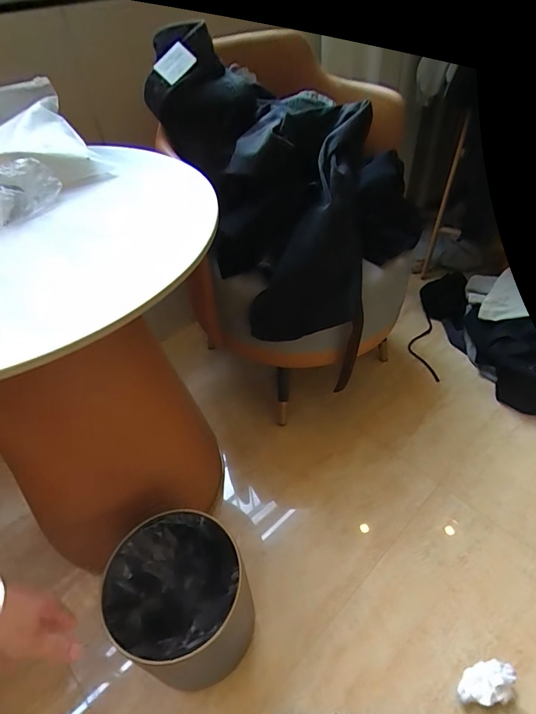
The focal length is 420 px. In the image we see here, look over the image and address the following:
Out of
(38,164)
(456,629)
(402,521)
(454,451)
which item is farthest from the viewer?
(454,451)

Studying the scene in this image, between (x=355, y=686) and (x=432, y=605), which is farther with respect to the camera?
(x=432, y=605)

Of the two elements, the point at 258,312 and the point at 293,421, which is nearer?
the point at 258,312

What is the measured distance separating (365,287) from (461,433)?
0.522m

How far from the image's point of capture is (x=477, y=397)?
118.6 cm

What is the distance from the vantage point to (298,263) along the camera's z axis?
0.785 meters

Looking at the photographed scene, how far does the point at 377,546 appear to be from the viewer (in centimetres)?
90.8

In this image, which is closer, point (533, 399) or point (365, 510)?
point (365, 510)

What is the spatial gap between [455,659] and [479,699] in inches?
2.52

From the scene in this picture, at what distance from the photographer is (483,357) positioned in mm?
1211

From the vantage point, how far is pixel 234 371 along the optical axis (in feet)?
3.537

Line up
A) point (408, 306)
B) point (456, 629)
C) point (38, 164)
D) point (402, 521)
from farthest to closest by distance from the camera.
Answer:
point (408, 306), point (402, 521), point (456, 629), point (38, 164)

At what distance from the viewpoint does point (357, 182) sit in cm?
84.4

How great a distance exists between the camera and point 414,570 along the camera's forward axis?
875mm

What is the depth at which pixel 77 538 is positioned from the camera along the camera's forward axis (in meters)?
0.853

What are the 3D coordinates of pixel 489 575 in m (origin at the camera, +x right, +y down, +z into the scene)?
(0.456, 0.450, 0.864)

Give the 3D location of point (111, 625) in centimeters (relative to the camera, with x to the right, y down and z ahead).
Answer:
(-24.0, 41.2, 64.3)

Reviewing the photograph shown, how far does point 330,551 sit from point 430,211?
1.508 metres

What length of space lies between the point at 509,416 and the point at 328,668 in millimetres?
774

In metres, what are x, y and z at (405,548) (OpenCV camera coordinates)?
(0.296, 0.414, 0.905)

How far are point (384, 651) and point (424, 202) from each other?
163.9 cm

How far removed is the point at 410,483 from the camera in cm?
100.9

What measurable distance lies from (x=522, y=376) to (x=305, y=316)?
2.159ft
